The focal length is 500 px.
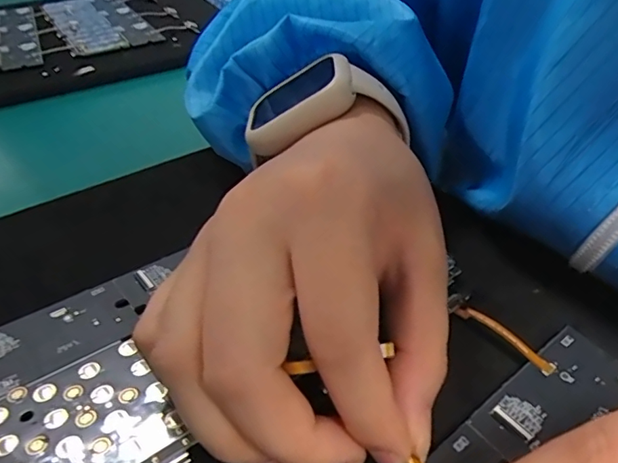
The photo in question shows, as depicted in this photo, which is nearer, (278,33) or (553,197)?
(553,197)

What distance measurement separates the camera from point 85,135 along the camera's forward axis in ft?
1.482

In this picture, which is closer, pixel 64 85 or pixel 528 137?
pixel 528 137

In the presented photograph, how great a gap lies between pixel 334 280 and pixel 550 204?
0.323 feet

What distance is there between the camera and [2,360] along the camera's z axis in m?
0.162

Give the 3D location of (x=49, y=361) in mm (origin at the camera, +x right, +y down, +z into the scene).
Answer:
(-82, 41, 160)

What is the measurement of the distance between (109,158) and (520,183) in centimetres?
40.7

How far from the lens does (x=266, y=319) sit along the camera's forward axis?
0.117m

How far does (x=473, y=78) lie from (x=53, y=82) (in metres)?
0.343

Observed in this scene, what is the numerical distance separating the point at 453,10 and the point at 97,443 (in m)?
0.231

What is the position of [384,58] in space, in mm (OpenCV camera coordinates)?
(31, -70, 203)

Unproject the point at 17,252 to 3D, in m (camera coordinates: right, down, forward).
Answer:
(-0.127, 0.009, 0.223)

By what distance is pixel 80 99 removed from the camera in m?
0.420

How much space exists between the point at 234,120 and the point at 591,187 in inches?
5.78

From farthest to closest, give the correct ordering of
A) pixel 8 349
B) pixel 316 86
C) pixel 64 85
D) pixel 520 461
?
pixel 64 85
pixel 316 86
pixel 8 349
pixel 520 461

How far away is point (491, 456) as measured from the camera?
139 mm

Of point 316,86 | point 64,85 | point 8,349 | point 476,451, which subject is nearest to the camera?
point 476,451

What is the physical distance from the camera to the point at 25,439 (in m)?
0.138

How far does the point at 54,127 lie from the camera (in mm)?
429

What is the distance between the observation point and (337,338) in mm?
119

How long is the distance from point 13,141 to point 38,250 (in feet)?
0.779

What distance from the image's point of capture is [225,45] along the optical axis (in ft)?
0.755

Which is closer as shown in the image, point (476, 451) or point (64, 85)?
point (476, 451)
